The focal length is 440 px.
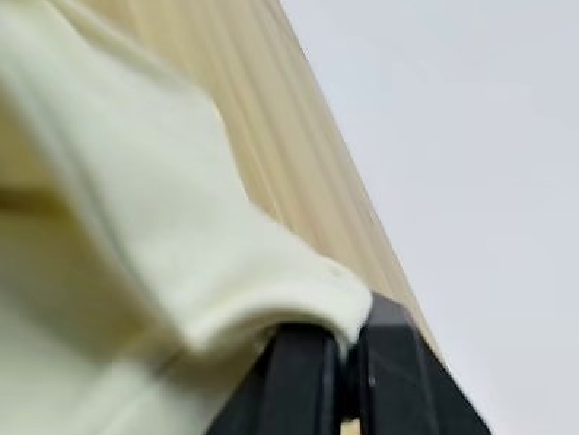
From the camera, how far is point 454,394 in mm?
61

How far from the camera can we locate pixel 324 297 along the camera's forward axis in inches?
3.00

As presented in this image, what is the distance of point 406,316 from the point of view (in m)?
0.074

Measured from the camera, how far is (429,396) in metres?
0.060

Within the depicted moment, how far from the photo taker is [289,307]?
0.249 feet
